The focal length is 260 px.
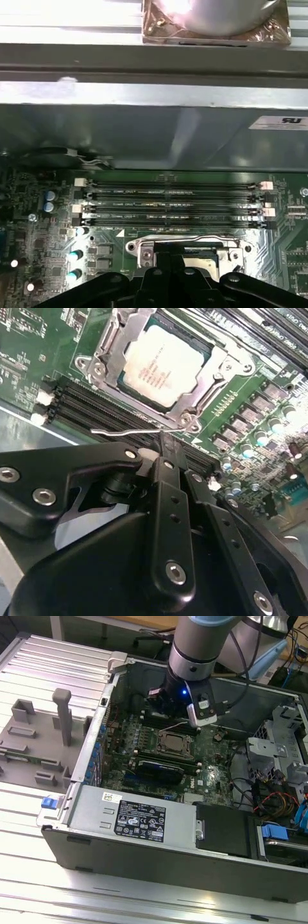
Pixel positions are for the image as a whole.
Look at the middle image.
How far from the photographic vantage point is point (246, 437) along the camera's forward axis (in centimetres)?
20.1

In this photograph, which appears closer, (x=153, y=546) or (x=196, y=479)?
(x=153, y=546)

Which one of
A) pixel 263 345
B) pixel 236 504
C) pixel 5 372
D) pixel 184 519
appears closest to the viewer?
pixel 184 519

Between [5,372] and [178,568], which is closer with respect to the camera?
[178,568]

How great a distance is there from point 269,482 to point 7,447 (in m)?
0.217

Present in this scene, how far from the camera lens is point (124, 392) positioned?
0.588 ft

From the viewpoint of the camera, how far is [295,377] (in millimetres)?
166

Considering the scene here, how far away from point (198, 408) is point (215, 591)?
13.3cm

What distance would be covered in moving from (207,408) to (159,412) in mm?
35

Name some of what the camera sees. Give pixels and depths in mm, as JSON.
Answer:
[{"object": "socket", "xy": [98, 368], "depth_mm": 170}, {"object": "cpu", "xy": [163, 364], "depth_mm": 161}]

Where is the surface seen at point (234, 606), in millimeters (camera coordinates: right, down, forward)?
(21, 38, 67)

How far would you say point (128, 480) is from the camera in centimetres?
11.2

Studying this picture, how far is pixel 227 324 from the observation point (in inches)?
5.82

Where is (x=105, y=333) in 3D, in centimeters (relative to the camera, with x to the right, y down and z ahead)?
(-2.9, -7.9, 15.5)

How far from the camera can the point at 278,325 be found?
145mm

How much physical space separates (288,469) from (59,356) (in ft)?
0.643

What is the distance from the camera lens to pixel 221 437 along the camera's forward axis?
0.198 m

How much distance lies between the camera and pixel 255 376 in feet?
0.552
